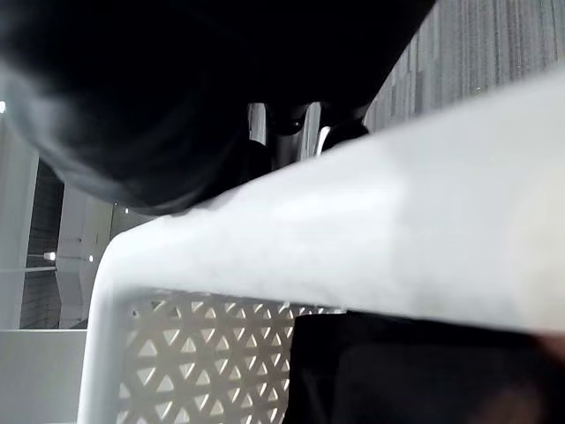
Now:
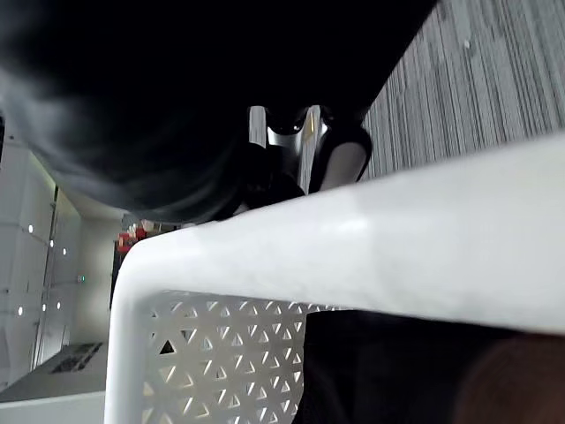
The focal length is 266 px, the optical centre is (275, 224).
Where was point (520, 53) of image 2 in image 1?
out of view
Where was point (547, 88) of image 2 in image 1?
out of view
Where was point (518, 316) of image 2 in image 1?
on the gripper
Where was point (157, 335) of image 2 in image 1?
moved
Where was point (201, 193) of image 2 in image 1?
on the gripper
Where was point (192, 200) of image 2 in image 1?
on the gripper
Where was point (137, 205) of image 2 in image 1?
on the gripper
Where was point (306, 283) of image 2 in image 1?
moved
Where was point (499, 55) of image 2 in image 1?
out of view
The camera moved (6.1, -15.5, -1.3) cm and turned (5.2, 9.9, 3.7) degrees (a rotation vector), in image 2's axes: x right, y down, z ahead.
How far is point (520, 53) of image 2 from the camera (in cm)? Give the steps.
Match in image 1: out of view, so can't triangulate
Estimated depth: about 53.9 cm
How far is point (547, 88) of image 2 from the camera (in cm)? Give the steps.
Match in image 1: out of view, so can't triangulate
Estimated depth: about 49.9 cm
